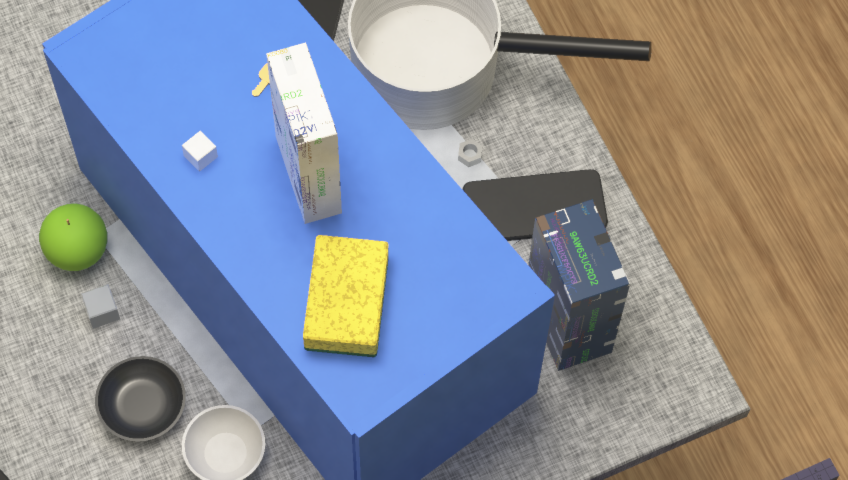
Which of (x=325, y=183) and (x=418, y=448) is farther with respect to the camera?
(x=418, y=448)

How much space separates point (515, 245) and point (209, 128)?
415 millimetres

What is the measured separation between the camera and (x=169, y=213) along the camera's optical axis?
200.6cm

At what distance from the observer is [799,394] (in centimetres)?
313.5

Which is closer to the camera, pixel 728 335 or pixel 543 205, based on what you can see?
pixel 543 205

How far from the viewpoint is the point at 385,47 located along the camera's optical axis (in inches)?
93.20

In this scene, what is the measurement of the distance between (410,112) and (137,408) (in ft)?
1.462

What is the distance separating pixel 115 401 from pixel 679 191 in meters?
1.339

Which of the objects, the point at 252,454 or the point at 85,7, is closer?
the point at 252,454

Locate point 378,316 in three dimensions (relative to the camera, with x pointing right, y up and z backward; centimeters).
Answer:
(-4.2, -7.1, -190.9)

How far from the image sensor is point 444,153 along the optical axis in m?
2.316

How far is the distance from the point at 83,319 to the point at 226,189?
1.054 ft

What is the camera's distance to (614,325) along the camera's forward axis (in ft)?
7.031

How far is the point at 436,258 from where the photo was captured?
1970mm

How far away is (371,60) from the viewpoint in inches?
92.91

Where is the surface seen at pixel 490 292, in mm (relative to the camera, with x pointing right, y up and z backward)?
(63, -50, -1956)

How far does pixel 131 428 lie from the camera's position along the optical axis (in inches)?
85.54
